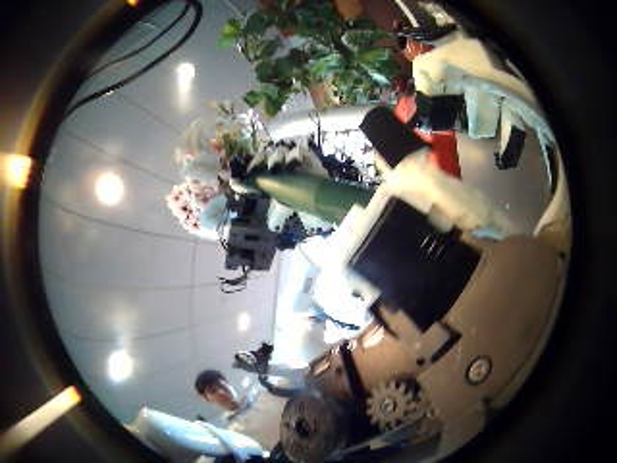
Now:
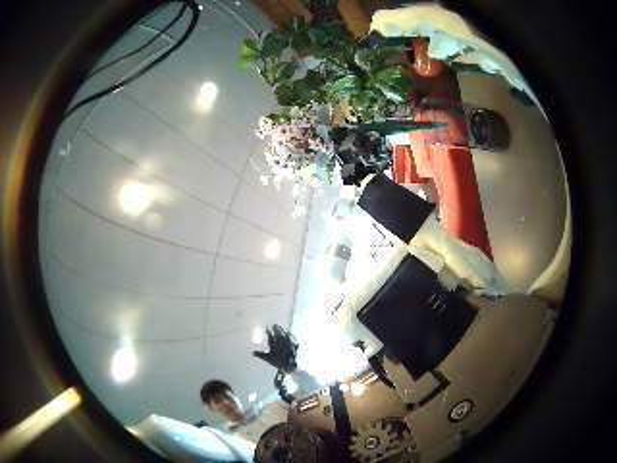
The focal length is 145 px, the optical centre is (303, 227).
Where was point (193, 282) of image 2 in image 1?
[177, 273]
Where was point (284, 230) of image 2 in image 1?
hidden
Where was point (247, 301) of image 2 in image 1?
[233, 288]
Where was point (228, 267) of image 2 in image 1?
[210, 254]
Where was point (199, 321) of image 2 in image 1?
[187, 312]
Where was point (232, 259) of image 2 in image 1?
[214, 246]
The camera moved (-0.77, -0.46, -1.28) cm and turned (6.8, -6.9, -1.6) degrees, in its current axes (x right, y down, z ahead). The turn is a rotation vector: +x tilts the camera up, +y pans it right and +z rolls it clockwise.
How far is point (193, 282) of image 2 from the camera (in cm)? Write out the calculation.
In image 1: (177, 273)
Lens distortion: too large to triangulate
Estimated depth: about 124.5 cm
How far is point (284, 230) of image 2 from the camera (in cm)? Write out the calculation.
In image 1: hidden, so can't triangulate
Estimated depth: about 260.7 cm
